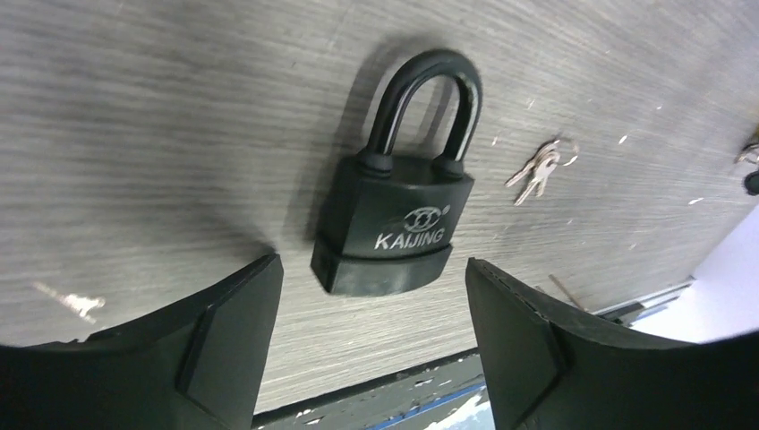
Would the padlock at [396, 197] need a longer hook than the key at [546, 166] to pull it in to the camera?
no
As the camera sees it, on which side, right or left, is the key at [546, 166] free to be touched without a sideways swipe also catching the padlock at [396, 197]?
right
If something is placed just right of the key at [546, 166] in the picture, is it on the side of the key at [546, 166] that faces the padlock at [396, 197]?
no
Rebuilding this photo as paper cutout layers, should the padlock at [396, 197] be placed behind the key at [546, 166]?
no
